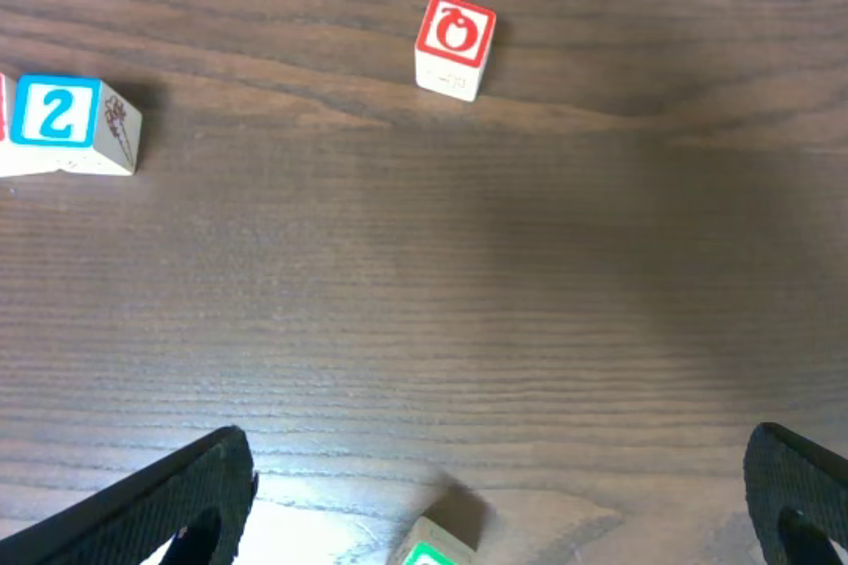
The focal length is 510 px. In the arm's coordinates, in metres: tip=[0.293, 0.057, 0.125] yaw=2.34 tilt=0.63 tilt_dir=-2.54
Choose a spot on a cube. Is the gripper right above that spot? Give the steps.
Cube: at (456, 68)
Spot straight below the gripper: (457, 415)
Gap right in the image: about -0.005 m
Gap up in the image: about 0.149 m
Image right, in the arm's axes = (cos(yaw), sin(yaw)) = (cos(2.34), sin(2.34)) = (-0.696, 0.718)
Image up, in the arm's axes = (-sin(yaw), cos(yaw)) = (-0.718, -0.696)
Move = gap right * image right + gap up * image up = -0.005 * (-0.696, 0.718) + 0.149 * (-0.718, -0.696) = (-0.104, -0.107) m
New position = tip + move = (0.293, 0.057) + (-0.104, -0.107) = (0.189, -0.050) m
Length of the move = sqrt((-0.104)^2 + (-0.107)^2) = 0.149 m
Lined up (within 0.02 m)? 0.149 >= 0.02, so no
